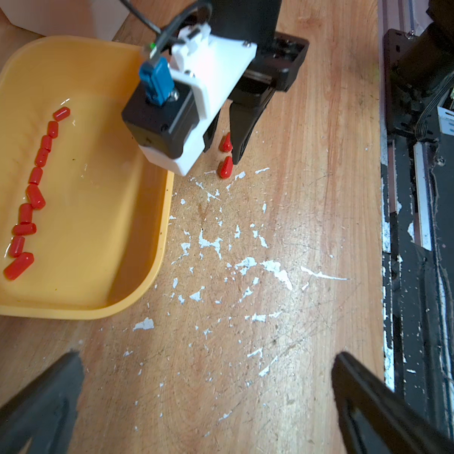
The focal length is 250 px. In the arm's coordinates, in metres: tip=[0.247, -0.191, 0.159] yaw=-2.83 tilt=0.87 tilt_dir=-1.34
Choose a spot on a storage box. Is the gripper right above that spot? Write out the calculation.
Storage box: pixel (91, 216)
Where the gripper would land: (187, 346)
Error right in the picture ≈ -0.099 m
Error up in the picture ≈ 0.112 m
Picture right, in the arm's axes = (cos(yaw), sin(yaw)) = (cos(-2.83), sin(-2.83)) = (-0.952, -0.307)
Picture up, in the arm's axes = (-sin(yaw), cos(yaw)) = (0.307, -0.952)
Move = error right · picture right + error up · picture up = -0.099 · (-0.952, -0.307) + 0.112 · (0.307, -0.952) = (0.129, -0.076) m
Goal = tip + move = (0.247, -0.191) + (0.129, -0.076) = (0.376, -0.267) m
Length of the move = √(0.129² + (-0.076)²) = 0.150 m
Lined up (within 0.02 m)? 0.150 ≥ 0.02, so no
